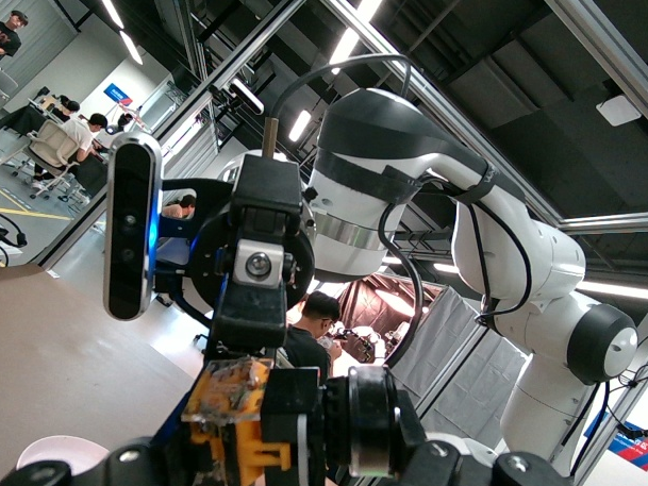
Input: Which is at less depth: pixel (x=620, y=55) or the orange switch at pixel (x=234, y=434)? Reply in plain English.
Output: It's the orange switch at pixel (x=234, y=434).
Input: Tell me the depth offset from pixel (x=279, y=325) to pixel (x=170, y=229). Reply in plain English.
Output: Pixel (x=170, y=229) is 71 mm farther back.
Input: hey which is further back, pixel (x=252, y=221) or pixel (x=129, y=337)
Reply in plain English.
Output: Looks like pixel (x=129, y=337).
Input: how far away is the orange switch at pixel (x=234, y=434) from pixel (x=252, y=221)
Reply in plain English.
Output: Best guess: 79 mm.
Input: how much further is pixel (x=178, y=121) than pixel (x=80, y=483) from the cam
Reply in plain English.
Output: Pixel (x=178, y=121) sits 1138 mm further back.
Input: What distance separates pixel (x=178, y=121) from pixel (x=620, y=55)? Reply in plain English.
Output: Best guess: 1100 mm.
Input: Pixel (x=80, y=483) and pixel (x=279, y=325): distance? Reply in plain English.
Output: Around 67 mm.
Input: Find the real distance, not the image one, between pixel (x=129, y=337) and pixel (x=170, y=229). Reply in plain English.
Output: Best guess: 1135 mm.
